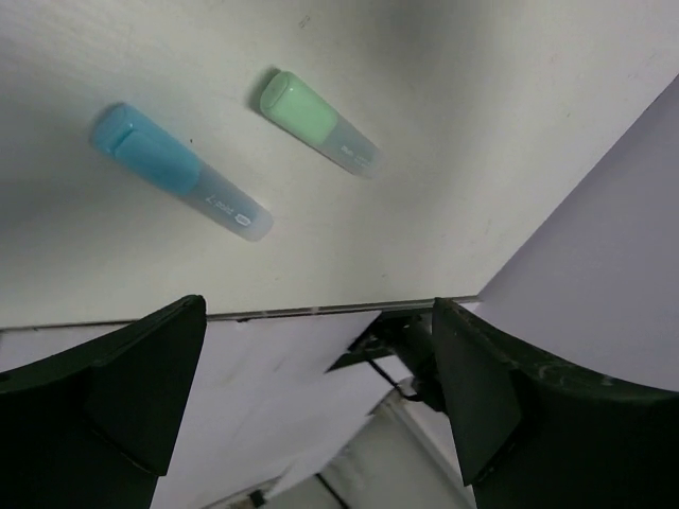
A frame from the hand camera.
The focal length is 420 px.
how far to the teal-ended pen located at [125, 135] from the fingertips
105 millimetres
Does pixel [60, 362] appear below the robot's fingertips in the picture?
yes
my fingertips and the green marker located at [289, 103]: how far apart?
106 millimetres
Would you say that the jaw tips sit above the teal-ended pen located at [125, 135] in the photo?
no
